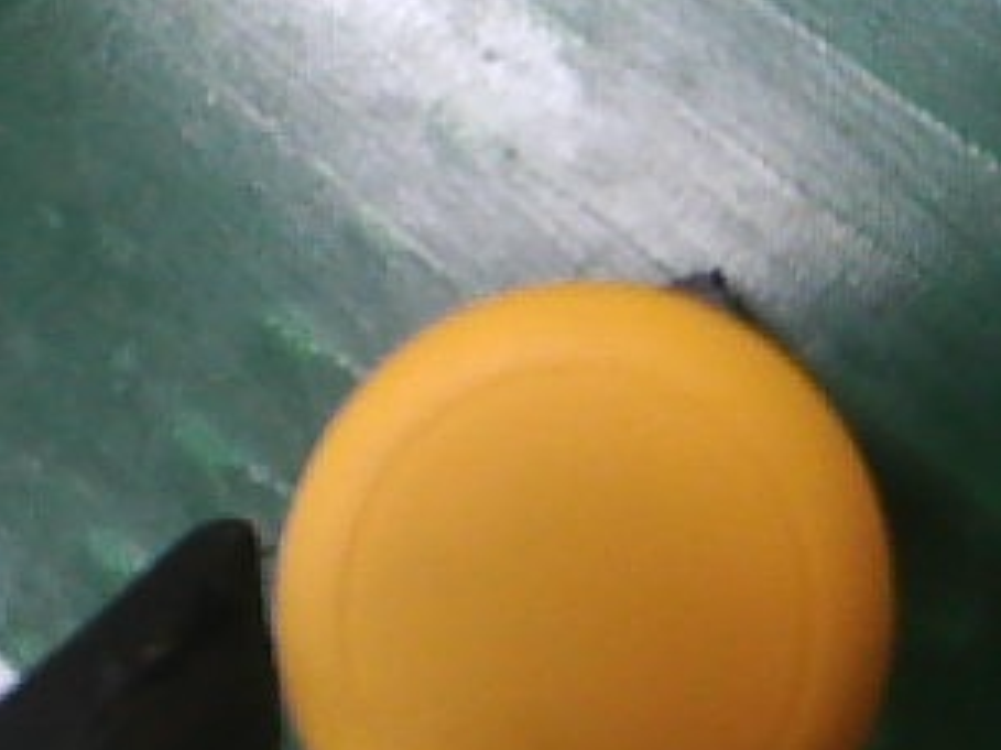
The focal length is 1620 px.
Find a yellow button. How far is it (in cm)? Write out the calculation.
Pixel: (586, 599)
Edges: (275, 611), (890, 611)
Apparent span = 890 - 275 = 615 px
True span ≈ 3.8 cm
Depth = focal length · true span / apparent span = 1620 · 3.8 / 615 = 10.0 cm
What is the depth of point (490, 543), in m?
0.099
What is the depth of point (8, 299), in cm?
18.1
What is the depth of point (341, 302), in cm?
17.9
